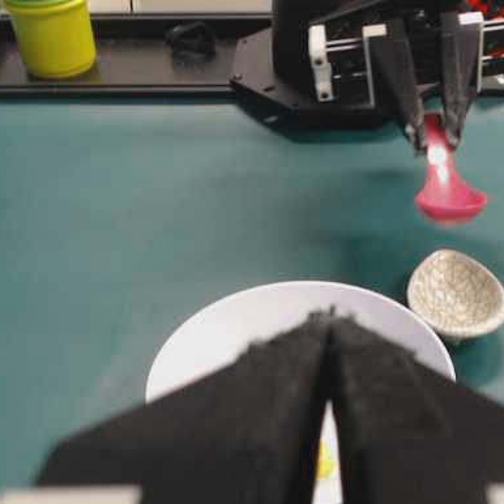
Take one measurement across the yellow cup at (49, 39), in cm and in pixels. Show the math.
Real size ≈ 6.5 cm
Opposite edges: (17, 39), (94, 39)
Size in the image = 94 - 17 = 77 px
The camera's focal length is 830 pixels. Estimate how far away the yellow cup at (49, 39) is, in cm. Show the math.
Distance from the camera = focal length × real size / size in the image = 830 × 6.5 / 77 = 70.1 cm
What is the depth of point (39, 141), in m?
0.65
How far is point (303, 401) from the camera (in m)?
0.08
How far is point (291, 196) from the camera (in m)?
0.60
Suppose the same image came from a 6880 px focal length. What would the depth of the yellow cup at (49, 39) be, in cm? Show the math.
Distance from the camera = focal length × real size / size in the image = 6880 × 6.5 / 77 = 580.8 cm
